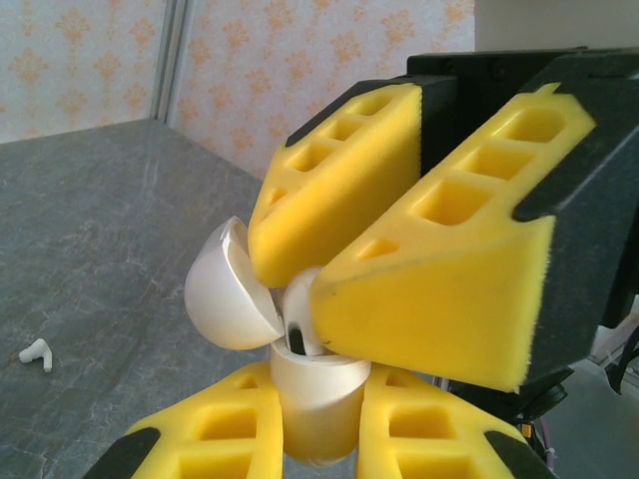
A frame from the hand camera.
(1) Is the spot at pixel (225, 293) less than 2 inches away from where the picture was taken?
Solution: Nope
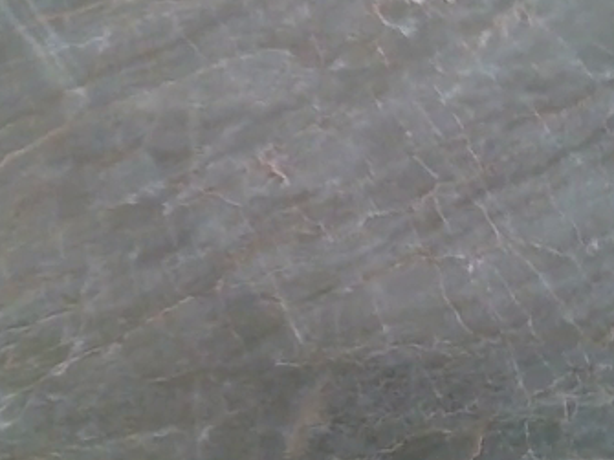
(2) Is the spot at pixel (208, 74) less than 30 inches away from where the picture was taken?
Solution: Yep
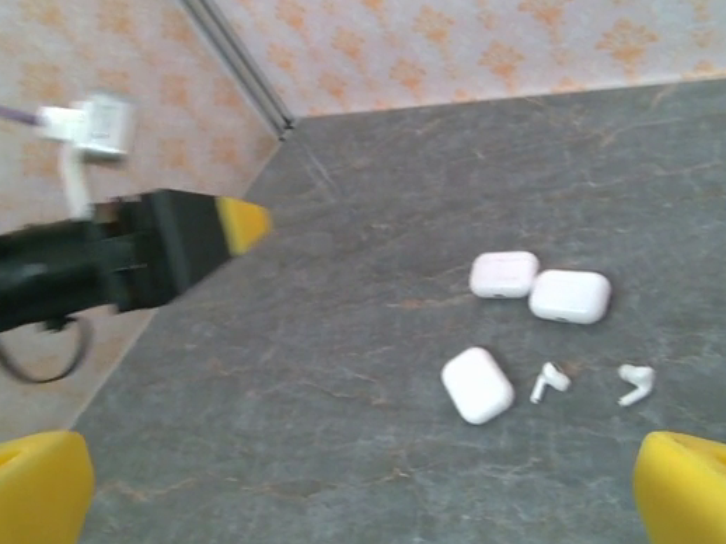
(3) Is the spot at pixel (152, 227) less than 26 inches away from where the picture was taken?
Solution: Yep
